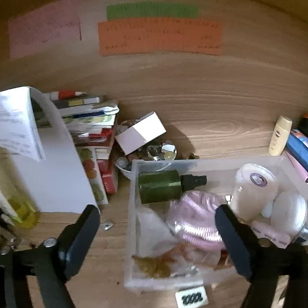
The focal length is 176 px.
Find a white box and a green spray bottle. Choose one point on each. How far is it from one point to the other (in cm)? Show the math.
White box: pixel (141, 132), depth ≈ 25.4 cm
Green spray bottle: pixel (160, 186), depth ≈ 21.5 cm
Offset across the image ≈ 7.8 cm
Depth offset = 25.4 - 21.5 = 3.9 cm
Straight-line distance = sqrt(offset across the image^2 + depth offset^2) = sqrt(7.8^2 + 3.9^2) = 8.7 cm
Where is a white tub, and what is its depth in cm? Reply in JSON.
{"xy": [254, 190], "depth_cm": 19.9}
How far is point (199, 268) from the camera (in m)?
0.150
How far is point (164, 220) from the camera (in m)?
0.182
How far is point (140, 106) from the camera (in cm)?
30.2
